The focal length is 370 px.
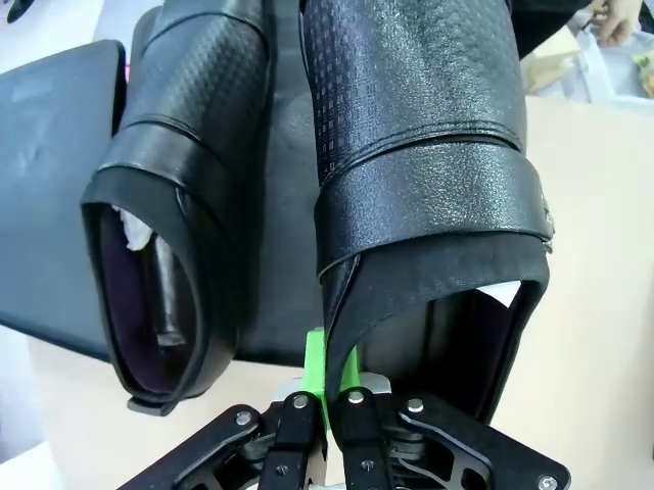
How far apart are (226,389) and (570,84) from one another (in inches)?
58.12

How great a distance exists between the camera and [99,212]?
0.505 ft

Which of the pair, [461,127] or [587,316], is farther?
[587,316]

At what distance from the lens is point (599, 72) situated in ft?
3.497

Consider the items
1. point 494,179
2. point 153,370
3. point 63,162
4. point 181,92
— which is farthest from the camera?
point 63,162

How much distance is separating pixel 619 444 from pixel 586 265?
0.214 m

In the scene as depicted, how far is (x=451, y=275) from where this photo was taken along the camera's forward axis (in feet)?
0.283

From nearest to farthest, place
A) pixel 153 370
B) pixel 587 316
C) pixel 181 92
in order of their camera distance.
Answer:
pixel 181 92 → pixel 153 370 → pixel 587 316

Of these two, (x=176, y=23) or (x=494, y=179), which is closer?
(x=494, y=179)

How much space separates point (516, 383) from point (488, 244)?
0.882 feet

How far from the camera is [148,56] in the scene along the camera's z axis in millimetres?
168

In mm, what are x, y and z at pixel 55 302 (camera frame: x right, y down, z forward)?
(-240, 45, 259)

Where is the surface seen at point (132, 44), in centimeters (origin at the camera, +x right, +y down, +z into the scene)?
(-14.1, -14.7, 20.8)

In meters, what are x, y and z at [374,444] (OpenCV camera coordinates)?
(0.011, 0.048, 0.083)

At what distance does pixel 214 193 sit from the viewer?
156mm

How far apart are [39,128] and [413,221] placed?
30.6cm

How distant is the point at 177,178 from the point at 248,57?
81 millimetres

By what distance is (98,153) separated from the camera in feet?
0.733

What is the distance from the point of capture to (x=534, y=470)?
0.066 meters

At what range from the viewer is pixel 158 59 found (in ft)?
0.526

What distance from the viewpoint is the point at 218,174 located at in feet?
0.518

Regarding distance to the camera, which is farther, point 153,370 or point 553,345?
point 553,345

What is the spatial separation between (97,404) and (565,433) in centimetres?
49.1
